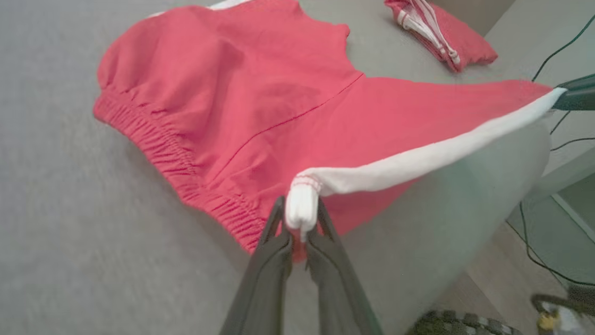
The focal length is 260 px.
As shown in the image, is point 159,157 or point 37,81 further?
point 37,81

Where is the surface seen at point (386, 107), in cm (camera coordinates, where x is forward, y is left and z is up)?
(24.8, -8.4, 5.7)

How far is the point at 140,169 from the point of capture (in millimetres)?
173

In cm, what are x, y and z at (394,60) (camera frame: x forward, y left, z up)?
(36.8, -13.6, 14.9)

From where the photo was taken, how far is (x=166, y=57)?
194 mm

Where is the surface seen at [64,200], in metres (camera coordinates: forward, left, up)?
(0.149, 0.139, -0.019)

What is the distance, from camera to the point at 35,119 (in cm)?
17.0

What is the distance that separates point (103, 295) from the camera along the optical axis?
0.439 feet

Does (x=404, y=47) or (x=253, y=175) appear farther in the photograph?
(x=404, y=47)

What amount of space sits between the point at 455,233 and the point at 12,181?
358 mm

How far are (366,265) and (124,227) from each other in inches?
6.80

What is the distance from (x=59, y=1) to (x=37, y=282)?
10.67 inches

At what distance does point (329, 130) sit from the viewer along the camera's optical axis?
227mm

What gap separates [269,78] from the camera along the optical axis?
0.236 m

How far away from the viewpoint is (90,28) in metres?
0.232

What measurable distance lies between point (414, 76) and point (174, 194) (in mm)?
343

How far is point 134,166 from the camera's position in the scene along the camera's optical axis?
17.3cm

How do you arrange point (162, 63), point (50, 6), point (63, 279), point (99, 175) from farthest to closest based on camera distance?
1. point (50, 6)
2. point (162, 63)
3. point (99, 175)
4. point (63, 279)

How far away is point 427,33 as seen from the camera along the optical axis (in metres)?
0.421

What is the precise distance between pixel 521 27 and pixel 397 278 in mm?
1042

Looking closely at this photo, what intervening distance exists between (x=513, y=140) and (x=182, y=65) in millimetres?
471

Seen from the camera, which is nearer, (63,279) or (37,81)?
(63,279)

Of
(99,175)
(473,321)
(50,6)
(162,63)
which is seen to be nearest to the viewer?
(99,175)
